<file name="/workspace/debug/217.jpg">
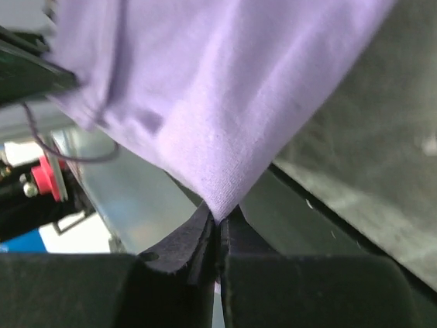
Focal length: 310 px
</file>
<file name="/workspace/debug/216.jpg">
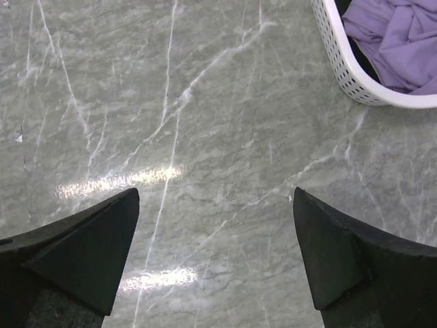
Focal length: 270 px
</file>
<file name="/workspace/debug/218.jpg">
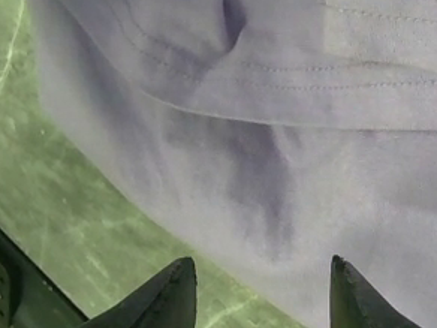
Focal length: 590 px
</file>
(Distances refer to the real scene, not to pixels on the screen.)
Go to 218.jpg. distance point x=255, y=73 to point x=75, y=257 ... 232 millimeters.
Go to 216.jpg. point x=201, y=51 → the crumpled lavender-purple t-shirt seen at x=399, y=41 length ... 228 millimeters.
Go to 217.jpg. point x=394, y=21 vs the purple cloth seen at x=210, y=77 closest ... Point x=394, y=21.
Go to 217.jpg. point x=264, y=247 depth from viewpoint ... 82 millimeters.
